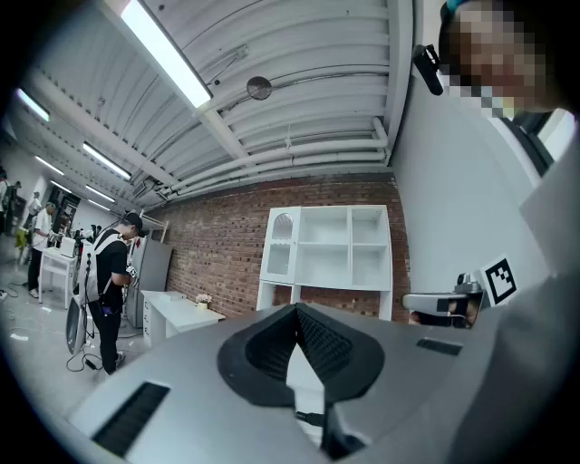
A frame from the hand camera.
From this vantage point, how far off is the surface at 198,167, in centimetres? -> 199.4 cm
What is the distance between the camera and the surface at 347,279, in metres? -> 0.878 m
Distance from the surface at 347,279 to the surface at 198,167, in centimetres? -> 273.1 cm
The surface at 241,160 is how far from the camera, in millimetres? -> 1431 mm
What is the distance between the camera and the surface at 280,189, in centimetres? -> 166.5 cm
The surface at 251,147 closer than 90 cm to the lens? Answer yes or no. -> No
